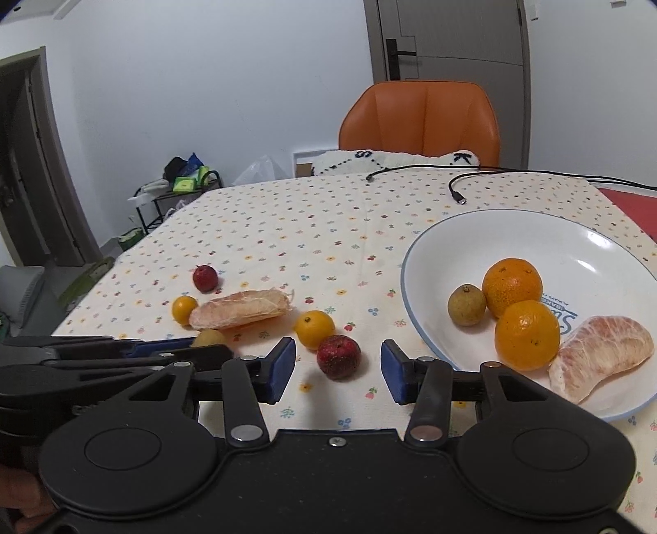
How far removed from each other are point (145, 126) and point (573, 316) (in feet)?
7.768

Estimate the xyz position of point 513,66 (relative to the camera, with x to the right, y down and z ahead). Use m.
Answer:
(0.962, -1.128, 1.197)

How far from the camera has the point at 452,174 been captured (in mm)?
461

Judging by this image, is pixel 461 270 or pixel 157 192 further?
pixel 157 192

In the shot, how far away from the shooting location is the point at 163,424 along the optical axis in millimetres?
53

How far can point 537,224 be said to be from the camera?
0.234m

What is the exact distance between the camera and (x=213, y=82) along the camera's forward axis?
148.9 centimetres

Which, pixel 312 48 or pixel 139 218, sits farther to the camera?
pixel 139 218

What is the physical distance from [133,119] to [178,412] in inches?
94.30

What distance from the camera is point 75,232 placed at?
6.474 feet

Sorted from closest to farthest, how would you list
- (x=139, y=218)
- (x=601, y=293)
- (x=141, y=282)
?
(x=601, y=293) < (x=141, y=282) < (x=139, y=218)

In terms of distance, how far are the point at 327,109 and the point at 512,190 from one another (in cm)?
143.4

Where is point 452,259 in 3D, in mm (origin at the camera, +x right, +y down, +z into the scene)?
(88, -9, 226)

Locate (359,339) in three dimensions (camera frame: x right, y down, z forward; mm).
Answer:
(14, 45, 201)

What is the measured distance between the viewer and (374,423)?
0.149 meters

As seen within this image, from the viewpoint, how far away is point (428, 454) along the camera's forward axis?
51 millimetres

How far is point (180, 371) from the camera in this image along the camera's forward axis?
8.2cm

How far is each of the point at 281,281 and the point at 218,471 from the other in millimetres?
227

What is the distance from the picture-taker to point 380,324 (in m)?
0.209

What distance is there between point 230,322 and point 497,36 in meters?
1.847

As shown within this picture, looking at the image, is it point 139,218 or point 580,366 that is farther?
point 139,218

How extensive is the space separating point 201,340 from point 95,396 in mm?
103

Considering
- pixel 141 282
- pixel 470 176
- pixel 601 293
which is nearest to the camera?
pixel 601 293
